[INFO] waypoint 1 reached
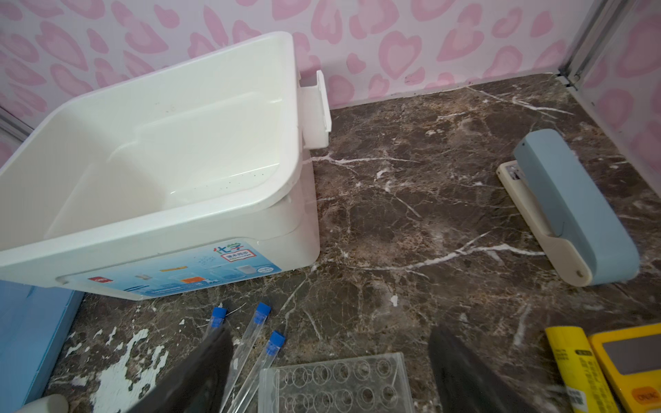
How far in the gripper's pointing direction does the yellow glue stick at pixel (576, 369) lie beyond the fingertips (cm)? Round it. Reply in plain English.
Looking down the gripper's axis, the fingertips are behind the yellow glue stick at pixel (576, 369) by 5 cm.

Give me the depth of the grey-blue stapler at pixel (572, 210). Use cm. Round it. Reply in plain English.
From the viewpoint of this photo, the grey-blue stapler at pixel (572, 210) is 21 cm away.

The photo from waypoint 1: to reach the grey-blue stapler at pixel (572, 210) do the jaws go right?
yes

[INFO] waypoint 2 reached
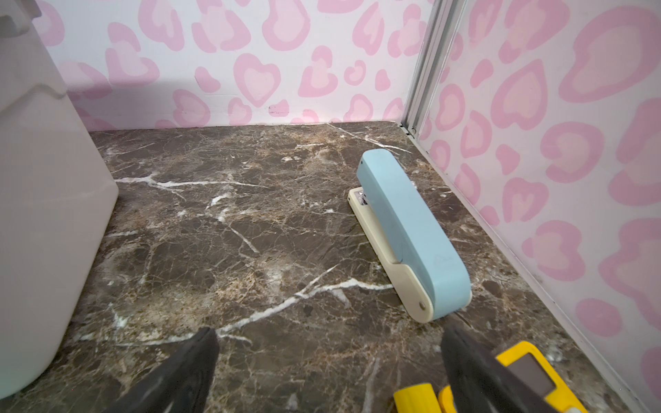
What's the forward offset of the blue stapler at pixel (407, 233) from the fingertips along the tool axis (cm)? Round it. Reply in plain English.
The gripper's remaining advance to be level with the blue stapler at pixel (407, 233) is 9 cm.

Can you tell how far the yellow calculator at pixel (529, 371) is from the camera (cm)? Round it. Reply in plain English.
From the viewpoint of this photo, the yellow calculator at pixel (529, 371) is 16 cm away.

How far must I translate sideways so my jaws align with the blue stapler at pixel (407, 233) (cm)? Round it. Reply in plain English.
The off-center distance of the blue stapler at pixel (407, 233) from the gripper centerline is 6 cm right.

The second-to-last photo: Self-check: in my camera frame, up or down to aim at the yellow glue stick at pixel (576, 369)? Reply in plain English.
In the wrist camera image, pointing straight at the yellow glue stick at pixel (576, 369) requires the gripper to move down.

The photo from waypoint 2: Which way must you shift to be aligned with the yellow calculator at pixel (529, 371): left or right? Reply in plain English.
To bring the tool in line with the yellow calculator at pixel (529, 371), nudge it right.

